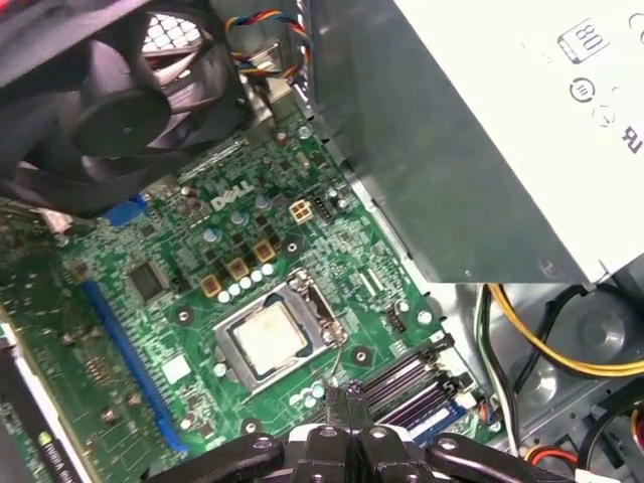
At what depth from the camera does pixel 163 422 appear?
21.5 centimetres

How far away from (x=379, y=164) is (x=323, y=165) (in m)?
0.057

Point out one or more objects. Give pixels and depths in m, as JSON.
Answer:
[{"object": "cpu", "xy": [270, 335], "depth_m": 0.228}, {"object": "black fan", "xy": [130, 111], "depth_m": 0.137}]

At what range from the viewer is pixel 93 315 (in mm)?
218

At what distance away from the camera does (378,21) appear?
11.6 centimetres

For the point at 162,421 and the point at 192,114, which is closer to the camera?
the point at 192,114

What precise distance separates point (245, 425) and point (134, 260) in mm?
117

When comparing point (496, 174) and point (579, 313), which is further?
point (579, 313)

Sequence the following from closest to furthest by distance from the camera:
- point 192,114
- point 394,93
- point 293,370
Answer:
1. point 394,93
2. point 192,114
3. point 293,370

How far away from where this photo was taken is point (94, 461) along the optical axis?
0.160m

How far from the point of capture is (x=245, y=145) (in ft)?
0.803

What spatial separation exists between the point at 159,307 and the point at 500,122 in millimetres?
208

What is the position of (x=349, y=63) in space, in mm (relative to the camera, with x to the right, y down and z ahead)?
(11, -71, 155)

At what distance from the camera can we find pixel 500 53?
0.329 ft

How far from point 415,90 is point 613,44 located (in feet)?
0.165

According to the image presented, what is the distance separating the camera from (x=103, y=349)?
0.681ft

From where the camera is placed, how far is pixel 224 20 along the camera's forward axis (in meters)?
0.167

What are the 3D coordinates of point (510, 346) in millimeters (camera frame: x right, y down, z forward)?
(115, 61, 242)
